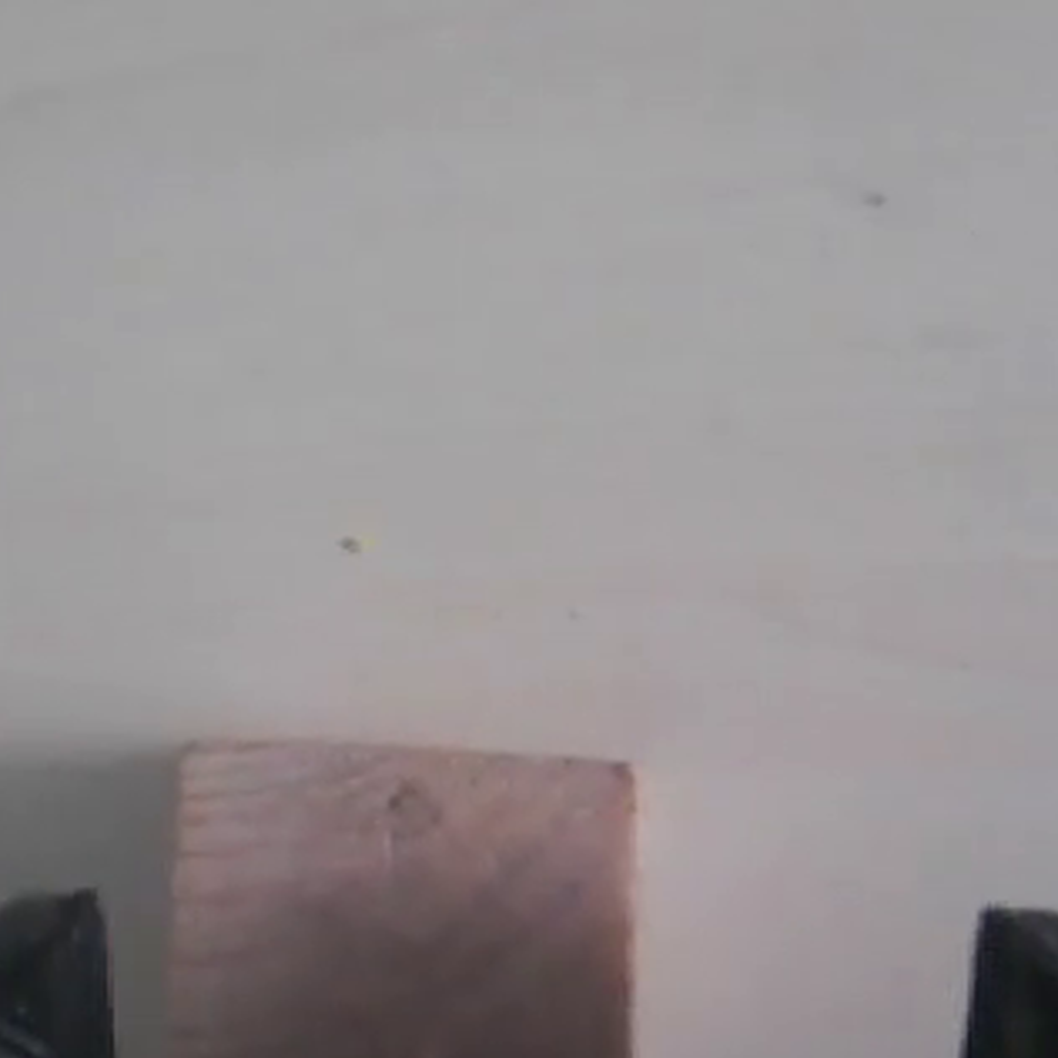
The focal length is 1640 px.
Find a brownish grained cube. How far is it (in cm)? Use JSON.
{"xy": [403, 919], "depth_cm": 13.3}
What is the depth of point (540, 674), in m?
0.174
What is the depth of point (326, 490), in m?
0.176
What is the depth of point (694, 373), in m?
0.177
